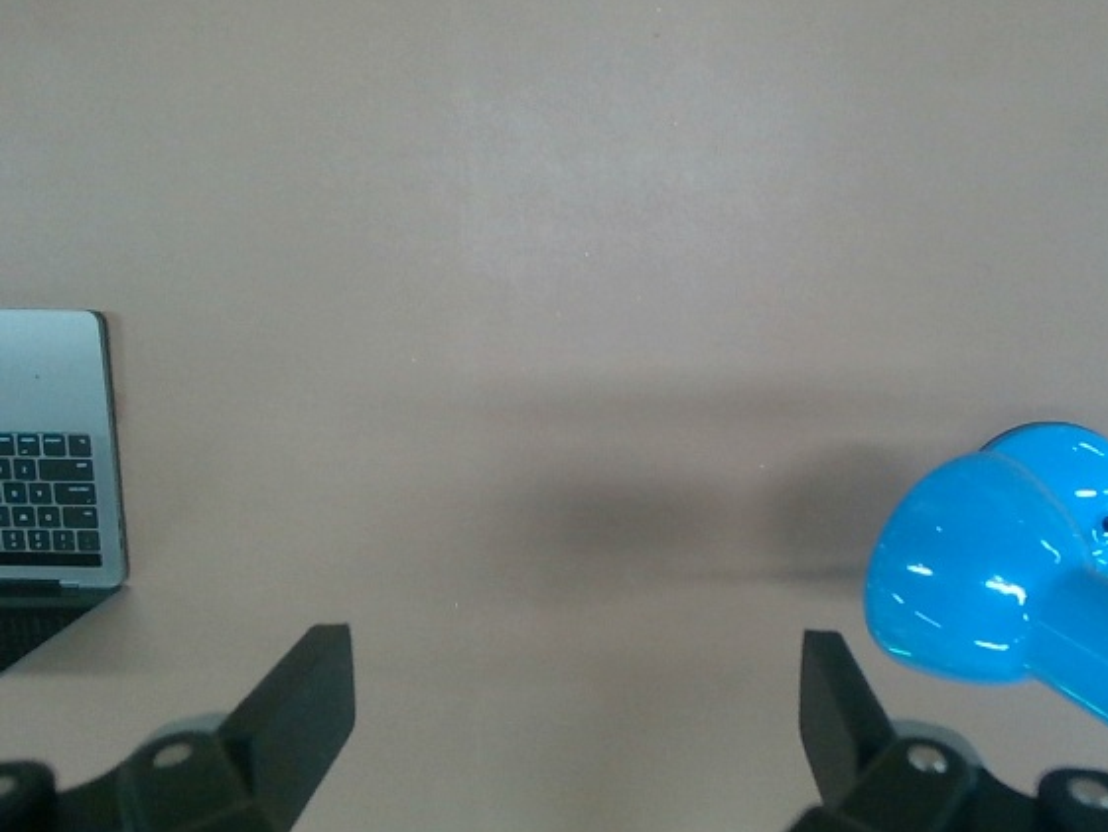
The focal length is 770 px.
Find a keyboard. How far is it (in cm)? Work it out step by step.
Position in the image: (50, 515)
Opposite edges: (51, 432), (51, 566)
Apparent size = 566 - 432 = 134 px
Real size: about 10.5 cm
Distance from the camera = focal length * real size / apparent size = 770 * 10.5 / 134 = 60.3 cm
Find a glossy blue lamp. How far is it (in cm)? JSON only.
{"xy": [996, 562], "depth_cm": 33.1}
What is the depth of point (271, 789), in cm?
11.7
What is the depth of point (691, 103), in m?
0.534
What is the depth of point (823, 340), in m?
0.556
